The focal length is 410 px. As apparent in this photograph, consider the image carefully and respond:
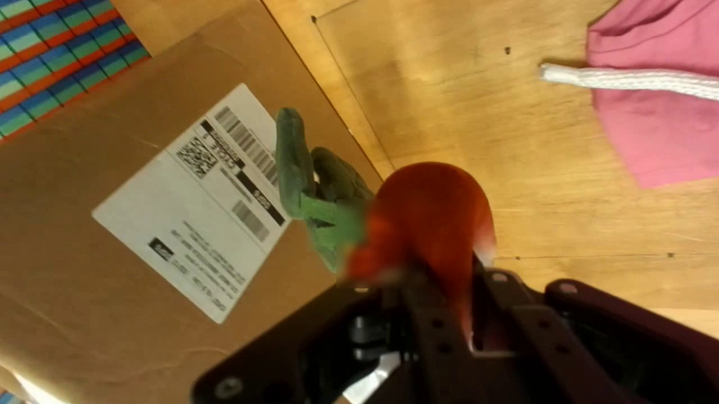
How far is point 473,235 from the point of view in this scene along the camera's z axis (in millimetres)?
149

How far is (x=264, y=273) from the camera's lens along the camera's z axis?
30.6cm

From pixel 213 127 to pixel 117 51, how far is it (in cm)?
51.9

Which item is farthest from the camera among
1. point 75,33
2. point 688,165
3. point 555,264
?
point 75,33

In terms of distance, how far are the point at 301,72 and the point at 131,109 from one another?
0.550ft

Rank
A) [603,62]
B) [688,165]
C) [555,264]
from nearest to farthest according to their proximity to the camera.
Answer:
1. [603,62]
2. [688,165]
3. [555,264]

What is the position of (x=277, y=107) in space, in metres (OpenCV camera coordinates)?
(-0.071, -0.083, 0.352)

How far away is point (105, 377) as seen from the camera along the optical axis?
0.714ft

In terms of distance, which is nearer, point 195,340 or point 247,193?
point 195,340

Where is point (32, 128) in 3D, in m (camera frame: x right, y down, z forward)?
(-0.173, -0.040, 0.218)

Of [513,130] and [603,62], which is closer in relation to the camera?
[603,62]

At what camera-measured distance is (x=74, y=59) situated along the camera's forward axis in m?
0.632

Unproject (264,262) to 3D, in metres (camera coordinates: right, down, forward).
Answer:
(-0.072, 0.044, 0.307)

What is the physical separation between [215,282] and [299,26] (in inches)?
9.28

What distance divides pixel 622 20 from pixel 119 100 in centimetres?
32.8

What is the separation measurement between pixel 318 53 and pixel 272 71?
50mm

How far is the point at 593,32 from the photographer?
283mm

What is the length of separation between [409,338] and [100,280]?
0.652ft

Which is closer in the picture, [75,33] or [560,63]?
[560,63]

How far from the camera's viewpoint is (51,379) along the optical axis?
0.657 feet

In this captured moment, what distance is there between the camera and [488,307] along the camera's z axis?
0.122 metres

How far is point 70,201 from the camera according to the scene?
0.726 feet

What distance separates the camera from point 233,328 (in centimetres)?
27.9
